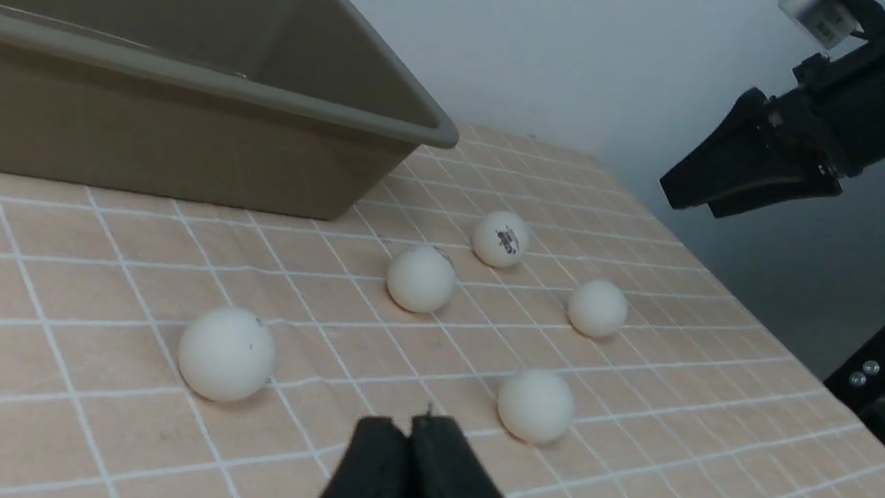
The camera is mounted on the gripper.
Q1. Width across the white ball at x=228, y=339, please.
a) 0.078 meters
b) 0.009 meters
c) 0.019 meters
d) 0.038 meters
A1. d

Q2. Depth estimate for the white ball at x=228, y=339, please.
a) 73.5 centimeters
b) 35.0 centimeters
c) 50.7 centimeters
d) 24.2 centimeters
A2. b

